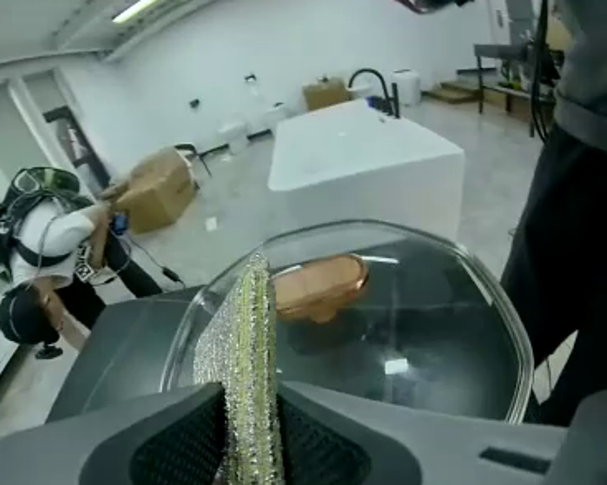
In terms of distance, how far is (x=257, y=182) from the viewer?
2693 millimetres

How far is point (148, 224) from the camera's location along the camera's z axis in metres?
2.412

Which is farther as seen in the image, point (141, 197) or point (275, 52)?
point (275, 52)

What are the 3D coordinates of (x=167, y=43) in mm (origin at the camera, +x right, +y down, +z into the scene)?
(-2221, -3690, 3460)

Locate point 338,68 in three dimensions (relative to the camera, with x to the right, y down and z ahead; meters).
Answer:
(0.719, -3.053, 4.067)

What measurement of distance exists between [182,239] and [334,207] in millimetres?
1637

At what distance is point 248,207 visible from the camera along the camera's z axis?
2.236 metres

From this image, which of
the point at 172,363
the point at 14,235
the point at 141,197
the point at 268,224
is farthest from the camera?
the point at 141,197

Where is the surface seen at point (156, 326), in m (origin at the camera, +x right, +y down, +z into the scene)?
(-0.176, 0.103, 0.258)

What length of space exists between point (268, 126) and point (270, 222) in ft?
10.237

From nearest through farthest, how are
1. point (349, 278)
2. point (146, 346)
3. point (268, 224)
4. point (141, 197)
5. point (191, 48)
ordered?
point (349, 278) → point (146, 346) → point (268, 224) → point (141, 197) → point (191, 48)

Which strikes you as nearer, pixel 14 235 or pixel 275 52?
pixel 14 235

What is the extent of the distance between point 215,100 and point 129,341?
198.27 inches

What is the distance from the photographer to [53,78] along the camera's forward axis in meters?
2.245

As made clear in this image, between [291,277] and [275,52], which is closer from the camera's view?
[291,277]

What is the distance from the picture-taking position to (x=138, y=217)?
2.356 m

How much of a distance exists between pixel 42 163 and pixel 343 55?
193.98 inches

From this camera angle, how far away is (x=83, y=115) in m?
2.776

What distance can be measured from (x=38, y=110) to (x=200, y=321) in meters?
4.049

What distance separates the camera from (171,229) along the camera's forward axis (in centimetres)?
234.0

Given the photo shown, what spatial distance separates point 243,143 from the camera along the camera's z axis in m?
4.244

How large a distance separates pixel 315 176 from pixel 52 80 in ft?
14.719

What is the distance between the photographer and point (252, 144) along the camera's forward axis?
4.263m
